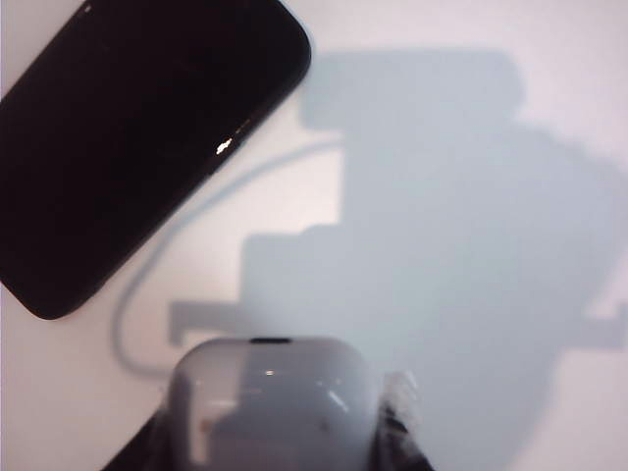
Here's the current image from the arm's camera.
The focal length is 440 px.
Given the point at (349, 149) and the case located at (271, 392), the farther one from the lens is the point at (349, 149).
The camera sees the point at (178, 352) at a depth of 7.8 inches.
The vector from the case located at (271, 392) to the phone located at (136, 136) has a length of 5.3 inches.
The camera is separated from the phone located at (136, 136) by 7.1 inches.
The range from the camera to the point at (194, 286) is 7.6 inches.
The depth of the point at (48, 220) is 7.4 inches.
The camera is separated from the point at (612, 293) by 6.9 inches.
